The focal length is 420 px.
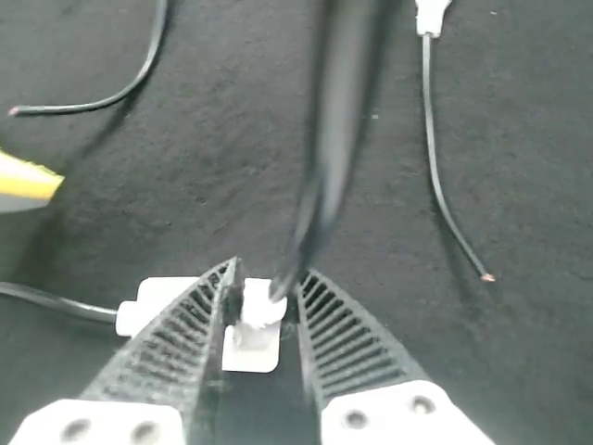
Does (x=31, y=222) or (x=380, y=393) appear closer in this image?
(x=380, y=393)

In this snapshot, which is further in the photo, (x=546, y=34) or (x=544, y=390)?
(x=546, y=34)

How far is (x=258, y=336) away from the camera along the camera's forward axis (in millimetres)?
122

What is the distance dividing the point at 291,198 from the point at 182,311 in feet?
0.27

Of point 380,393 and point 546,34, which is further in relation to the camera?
point 546,34

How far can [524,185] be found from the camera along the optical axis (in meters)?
0.18

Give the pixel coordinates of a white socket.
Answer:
(154, 311)

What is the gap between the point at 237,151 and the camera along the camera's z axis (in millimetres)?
179

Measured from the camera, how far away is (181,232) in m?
0.17

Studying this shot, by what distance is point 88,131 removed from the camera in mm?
180

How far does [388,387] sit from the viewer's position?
81mm

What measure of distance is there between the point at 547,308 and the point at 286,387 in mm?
102

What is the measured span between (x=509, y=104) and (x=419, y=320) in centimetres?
10.9

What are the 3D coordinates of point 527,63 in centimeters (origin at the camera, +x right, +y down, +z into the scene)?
(11.3, -7.3, 20.1)

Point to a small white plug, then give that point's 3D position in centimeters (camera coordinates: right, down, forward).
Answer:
[258,312], at (-0.9, 2.7, 11.8)

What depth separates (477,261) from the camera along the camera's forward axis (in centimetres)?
16.5

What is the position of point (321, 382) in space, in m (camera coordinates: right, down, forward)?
(0.006, 0.033, 0.085)

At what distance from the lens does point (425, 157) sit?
0.18 metres

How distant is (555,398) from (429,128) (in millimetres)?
114
